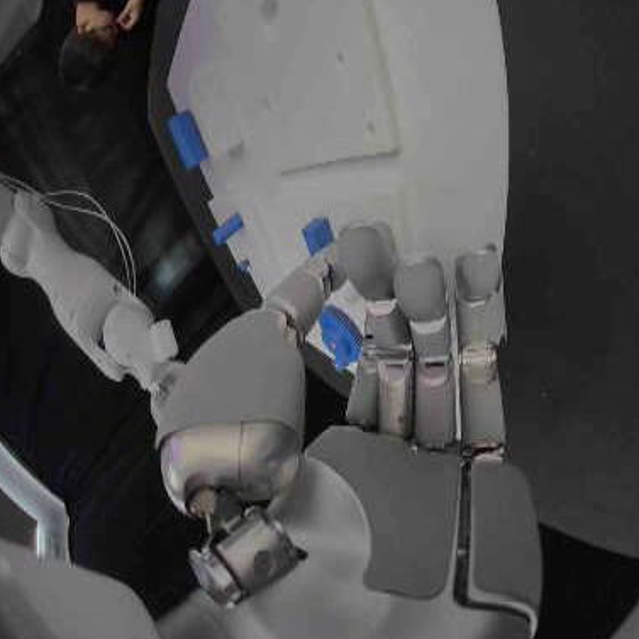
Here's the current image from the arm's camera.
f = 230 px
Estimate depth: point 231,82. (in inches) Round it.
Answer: It's 5 in away.
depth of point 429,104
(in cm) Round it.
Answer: It's 7 cm away.
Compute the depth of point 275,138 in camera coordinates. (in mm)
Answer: About 142 mm from the camera.
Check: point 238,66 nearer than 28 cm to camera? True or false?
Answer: true
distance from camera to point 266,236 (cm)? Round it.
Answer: Looks like 25 cm.
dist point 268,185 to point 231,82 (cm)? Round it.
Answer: Estimated: 8 cm.
